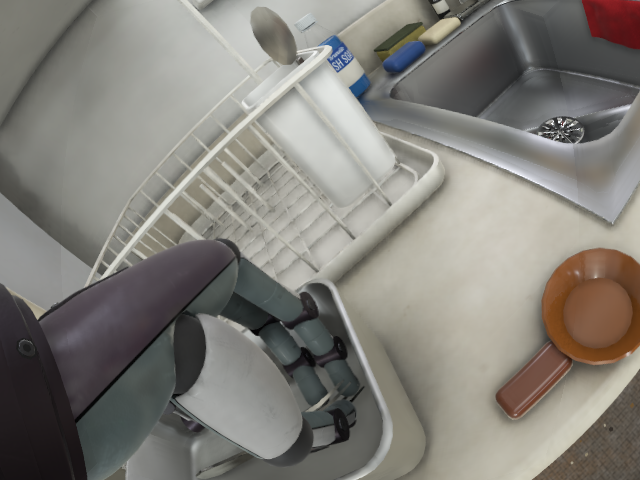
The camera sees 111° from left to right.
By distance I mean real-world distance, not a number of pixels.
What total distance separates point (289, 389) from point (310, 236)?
261 mm

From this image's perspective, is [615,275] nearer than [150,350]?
No

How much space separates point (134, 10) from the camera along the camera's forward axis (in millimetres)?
409

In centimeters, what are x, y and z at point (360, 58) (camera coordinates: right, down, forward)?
(7.7, -34.7, 56.4)

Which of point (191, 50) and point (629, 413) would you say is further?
point (629, 413)

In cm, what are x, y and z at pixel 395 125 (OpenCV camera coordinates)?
(9.4, -14.3, 38.7)

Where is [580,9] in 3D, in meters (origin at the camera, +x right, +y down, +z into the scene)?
(0.421, -0.373, 0.320)

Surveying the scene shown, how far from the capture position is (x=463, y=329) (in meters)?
0.188

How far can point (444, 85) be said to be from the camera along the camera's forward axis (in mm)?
500

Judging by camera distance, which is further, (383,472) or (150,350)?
(383,472)

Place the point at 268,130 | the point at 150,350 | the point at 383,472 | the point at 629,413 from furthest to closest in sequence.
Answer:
1. the point at 629,413
2. the point at 268,130
3. the point at 383,472
4. the point at 150,350

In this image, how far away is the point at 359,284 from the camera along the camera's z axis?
0.270m

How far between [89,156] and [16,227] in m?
0.196

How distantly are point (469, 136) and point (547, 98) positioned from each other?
1.143 ft

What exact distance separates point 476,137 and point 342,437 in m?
0.276

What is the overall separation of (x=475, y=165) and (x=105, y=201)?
2.040ft

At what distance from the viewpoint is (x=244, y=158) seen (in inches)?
23.13

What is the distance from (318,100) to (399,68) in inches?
12.97

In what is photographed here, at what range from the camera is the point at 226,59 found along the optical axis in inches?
20.05

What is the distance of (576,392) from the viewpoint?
120mm

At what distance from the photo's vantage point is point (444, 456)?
145 mm

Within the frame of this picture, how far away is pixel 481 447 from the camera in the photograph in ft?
0.445

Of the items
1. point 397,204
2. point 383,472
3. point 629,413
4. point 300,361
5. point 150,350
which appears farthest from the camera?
point 629,413
